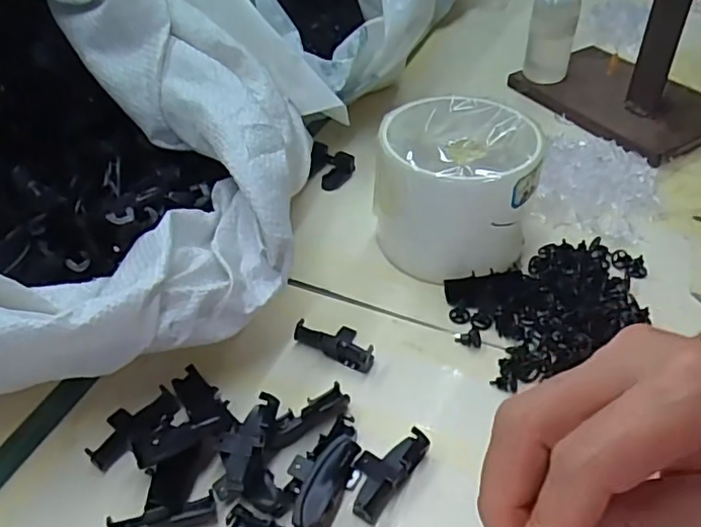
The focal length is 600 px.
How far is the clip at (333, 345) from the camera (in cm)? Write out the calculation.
Edge pixels: (297, 322), (373, 360)
Physical span ≈ 4.3 cm
Span in the image = √((373 - 297)² + (360 - 322)²) = 85 px
Distance = focal length × physical span / span in the image = 600 × 4.3 / 85 = 30.4 cm
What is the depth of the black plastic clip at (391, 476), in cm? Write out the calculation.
Edge pixels: (415, 426), (353, 513)
Physical span ≈ 4.5 cm
Span in the image = √((415 - 353)² + (513 - 426)²) = 107 px
Distance = focal length × physical span / span in the image = 600 × 4.5 / 107 = 25.2 cm
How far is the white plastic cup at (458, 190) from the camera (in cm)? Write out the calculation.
Edge pixels: (440, 96), (440, 283)
Physical span ≈ 10.6 cm
Span in the image = 283 - 96 = 187 px
Distance = focal length × physical span / span in the image = 600 × 10.6 / 187 = 34.0 cm
